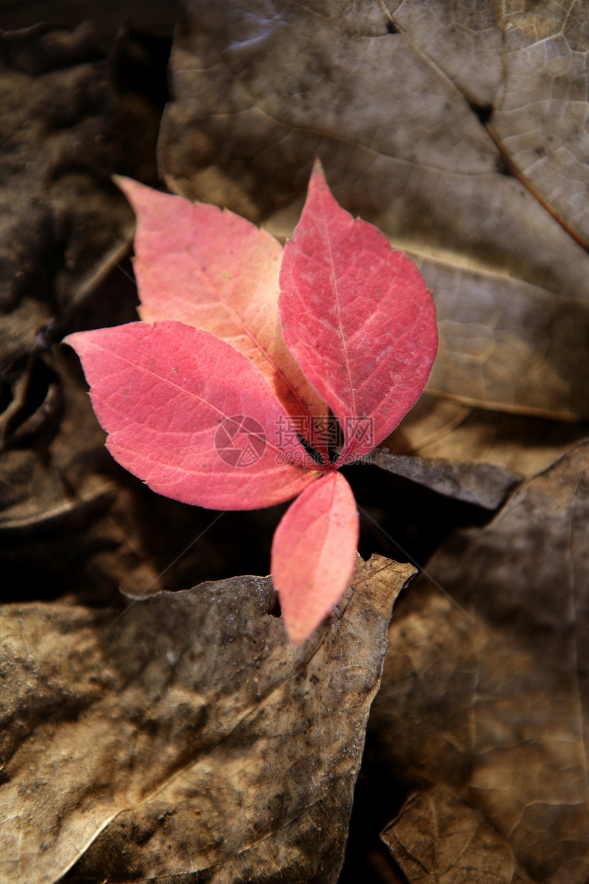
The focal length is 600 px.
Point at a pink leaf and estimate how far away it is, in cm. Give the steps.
Location: (356, 317)
Endpoints: (314, 169), (387, 434)
Span in pixels = sqrt((387 - 314)**2 + (434 - 169)**2) = 275 px
Actual span ~ 4.9 cm
Distance from the camera = focal length * actual span / span in pixels = 600 * 4.9 / 275 = 10.7 cm
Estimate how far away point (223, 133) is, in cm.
13.0
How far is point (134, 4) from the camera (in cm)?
13.7
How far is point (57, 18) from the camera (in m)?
0.14
